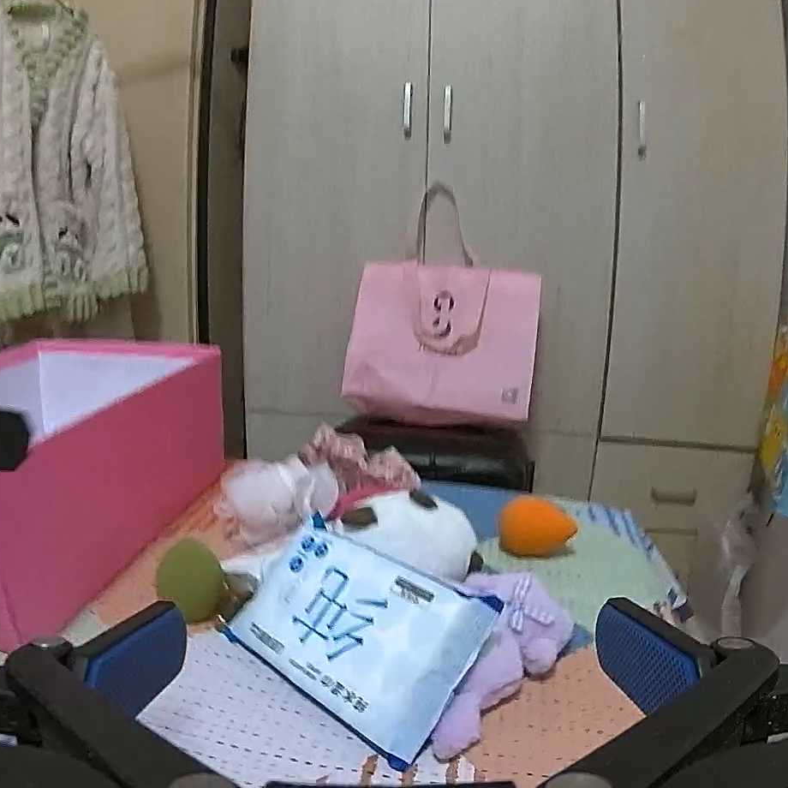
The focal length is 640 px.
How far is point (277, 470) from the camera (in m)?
0.429
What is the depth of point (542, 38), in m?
0.960
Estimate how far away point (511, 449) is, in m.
1.059
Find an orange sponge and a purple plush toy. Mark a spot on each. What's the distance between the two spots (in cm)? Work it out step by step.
Orange sponge: pixel (534, 528), depth ≈ 42.1 cm
Purple plush toy: pixel (534, 629), depth ≈ 30.7 cm
Offset in the image plane ≈ 4.6 cm
Depth offset = 42.1 - 30.7 = 11.4 cm
Total distance = sqrt(offset in the image plane^2 + depth offset^2) = sqrt(4.6^2 + 11.4^2) = 12.3 cm
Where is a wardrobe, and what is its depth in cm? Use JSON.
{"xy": [562, 45], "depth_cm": 95.9}
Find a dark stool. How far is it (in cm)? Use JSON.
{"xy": [467, 455], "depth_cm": 102.9}
